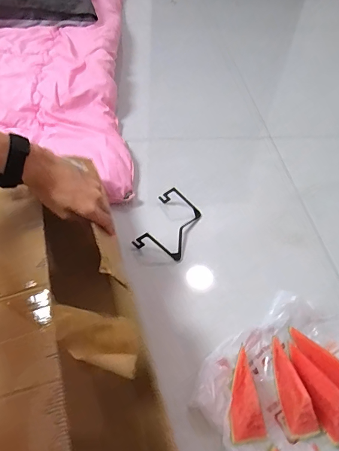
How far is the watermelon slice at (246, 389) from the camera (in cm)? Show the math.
Edges: (242, 346), (260, 440)
True size ≈ 14.0 cm
Apparent size = √((260 - 242)² + (440 - 346)²) = 96 px
Focal length ≈ 350 px
Distance = focal length × true size / apparent size = 350 × 14.0 / 96 = 51.0 cm
